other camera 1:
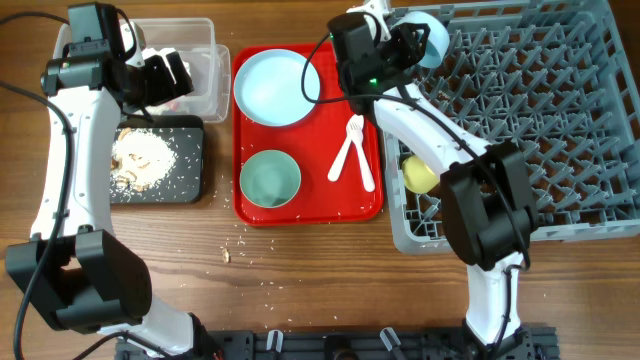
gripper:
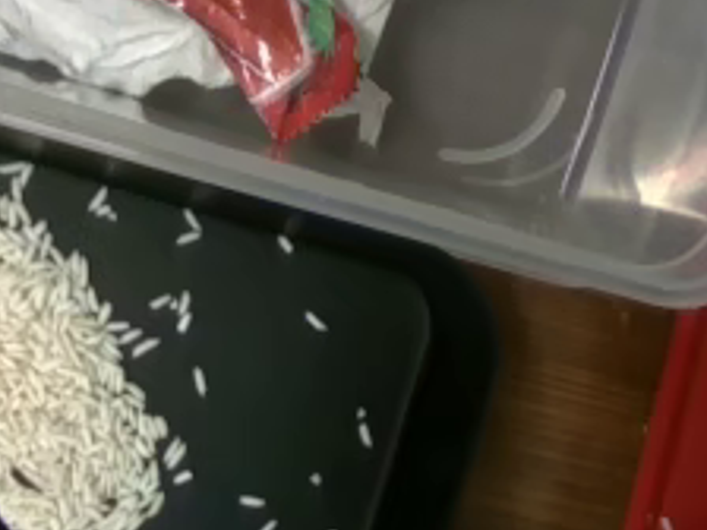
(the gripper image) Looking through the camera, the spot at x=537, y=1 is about 10.6 inches away.
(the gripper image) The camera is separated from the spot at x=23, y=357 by 10.6 inches.
